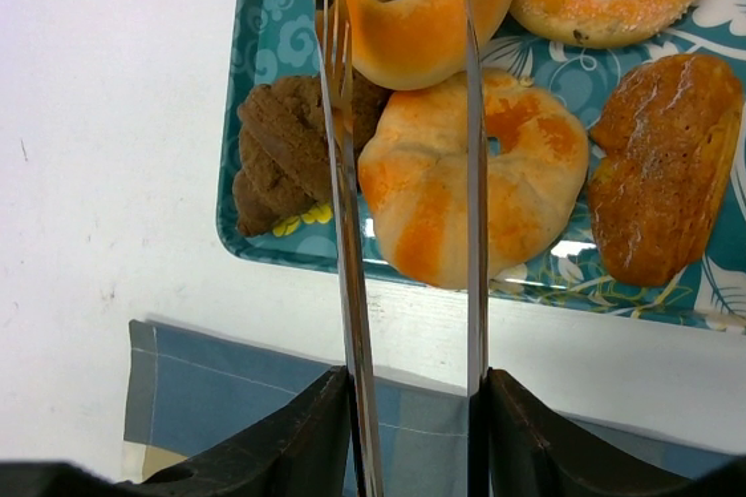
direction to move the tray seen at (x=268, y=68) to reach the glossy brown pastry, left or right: right
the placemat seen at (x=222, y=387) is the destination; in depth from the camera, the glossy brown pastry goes farther
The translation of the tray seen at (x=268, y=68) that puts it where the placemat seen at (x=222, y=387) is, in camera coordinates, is 3.5 centimetres left, 19.4 centimetres down and 1.9 centimetres forward.
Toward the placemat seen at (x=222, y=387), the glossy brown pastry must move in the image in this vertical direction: down.
